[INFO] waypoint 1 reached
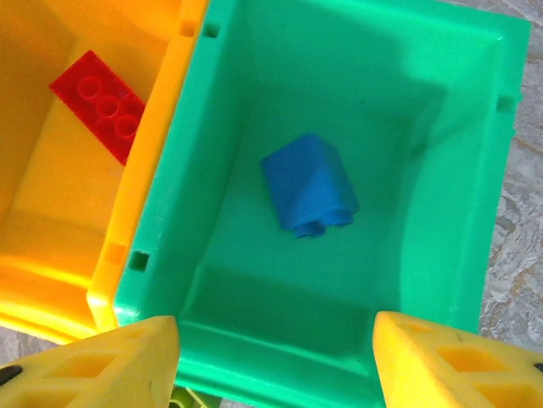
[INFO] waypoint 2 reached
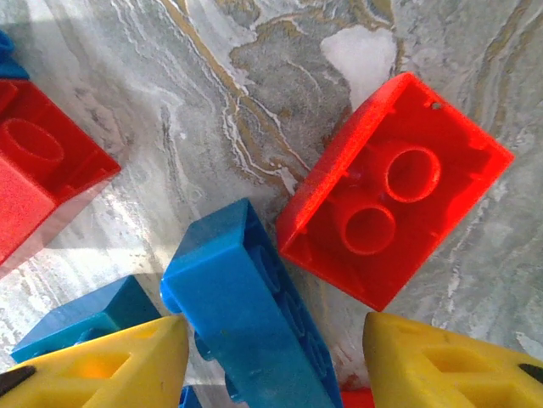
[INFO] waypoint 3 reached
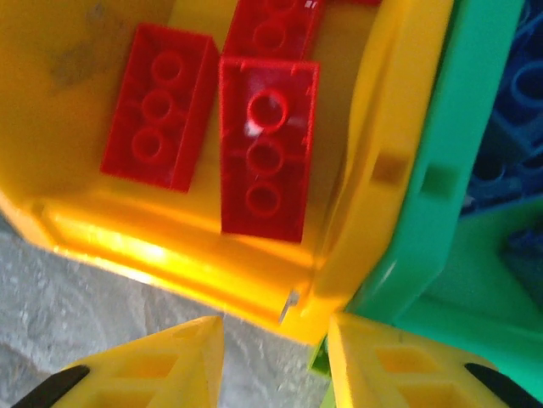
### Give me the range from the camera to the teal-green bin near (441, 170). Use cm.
Approx. 6.7 cm

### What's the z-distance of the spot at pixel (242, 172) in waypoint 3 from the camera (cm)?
Approx. 12.1 cm

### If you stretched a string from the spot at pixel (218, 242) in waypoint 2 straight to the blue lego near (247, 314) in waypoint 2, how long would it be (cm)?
Approx. 1.7 cm

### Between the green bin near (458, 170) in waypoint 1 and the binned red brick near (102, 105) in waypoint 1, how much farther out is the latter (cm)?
Approx. 5.1 cm

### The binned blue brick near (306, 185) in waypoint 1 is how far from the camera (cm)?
Approx. 16.9 cm

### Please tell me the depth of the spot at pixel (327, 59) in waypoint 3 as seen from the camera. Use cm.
Approx. 14.7 cm

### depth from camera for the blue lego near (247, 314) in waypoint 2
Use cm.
Approx. 7.3 cm

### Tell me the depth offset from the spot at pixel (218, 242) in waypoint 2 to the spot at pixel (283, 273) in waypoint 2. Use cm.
Approx. 2.2 cm

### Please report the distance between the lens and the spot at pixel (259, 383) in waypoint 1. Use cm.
Approx. 14.1 cm

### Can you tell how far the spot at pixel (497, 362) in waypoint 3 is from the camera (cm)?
Approx. 9.5 cm

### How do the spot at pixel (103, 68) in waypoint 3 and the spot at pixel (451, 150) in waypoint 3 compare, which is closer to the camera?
The spot at pixel (451, 150) in waypoint 3

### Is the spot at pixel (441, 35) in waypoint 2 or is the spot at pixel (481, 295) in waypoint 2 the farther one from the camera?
The spot at pixel (481, 295) in waypoint 2

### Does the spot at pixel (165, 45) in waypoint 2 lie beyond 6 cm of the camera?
Yes

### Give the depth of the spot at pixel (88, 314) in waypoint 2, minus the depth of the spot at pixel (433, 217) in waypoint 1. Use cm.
-5.0 cm

